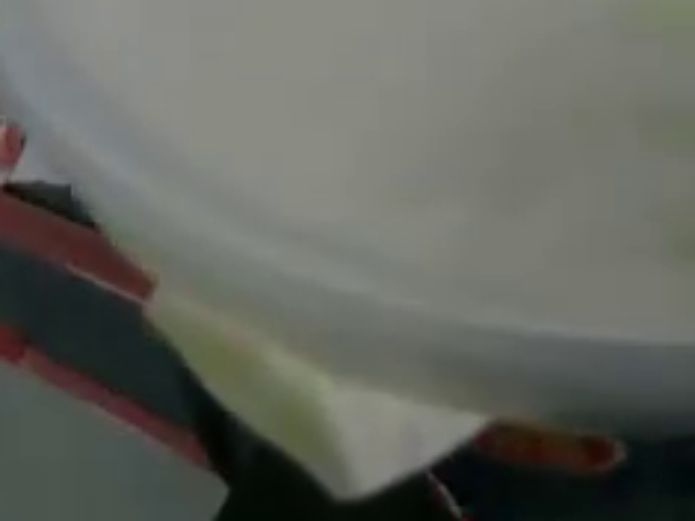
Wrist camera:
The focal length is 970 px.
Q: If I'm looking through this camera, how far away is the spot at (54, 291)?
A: 131 cm
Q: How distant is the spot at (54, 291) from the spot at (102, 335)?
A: 12 cm
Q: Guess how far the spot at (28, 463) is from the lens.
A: 132 cm
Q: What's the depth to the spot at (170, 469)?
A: 120 cm
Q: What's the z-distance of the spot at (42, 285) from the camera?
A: 133 cm
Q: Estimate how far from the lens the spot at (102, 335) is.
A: 124 cm
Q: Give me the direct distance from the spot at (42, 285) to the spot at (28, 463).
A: 22 cm
